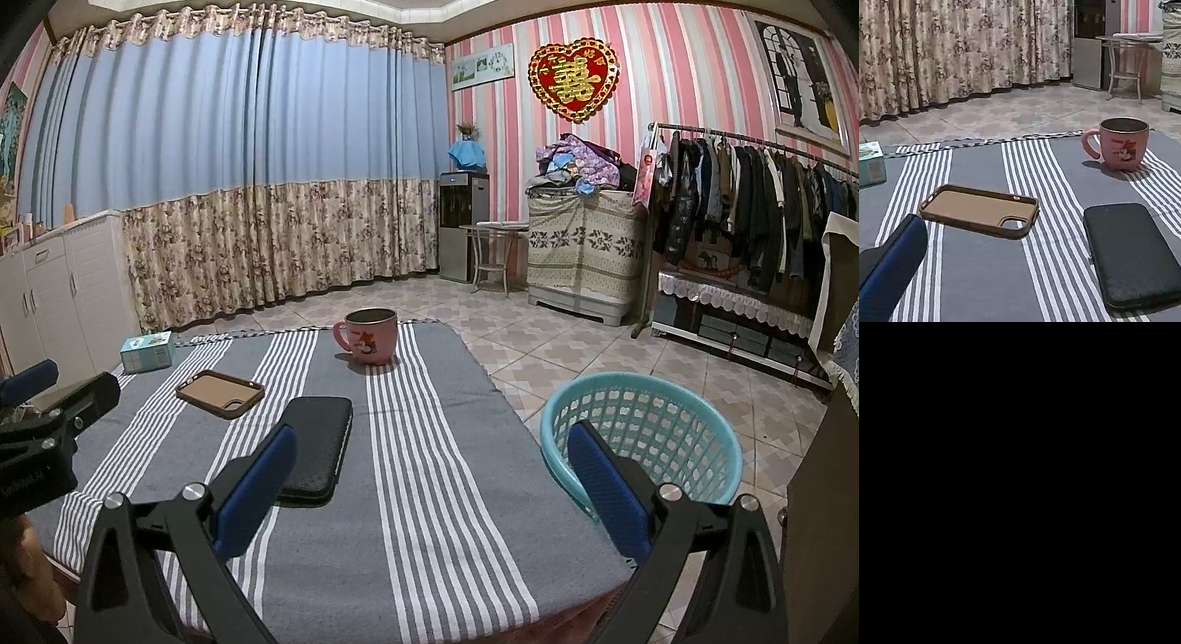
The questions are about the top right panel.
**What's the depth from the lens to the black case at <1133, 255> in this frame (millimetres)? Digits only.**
291

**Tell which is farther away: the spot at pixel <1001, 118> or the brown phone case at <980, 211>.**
spot at pixel <1001, 118>

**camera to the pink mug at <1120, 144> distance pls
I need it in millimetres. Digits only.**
455

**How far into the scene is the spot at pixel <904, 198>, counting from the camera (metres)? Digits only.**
0.439

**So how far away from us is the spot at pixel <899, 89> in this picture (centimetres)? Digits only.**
231.2

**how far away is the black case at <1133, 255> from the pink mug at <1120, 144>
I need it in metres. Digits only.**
0.208

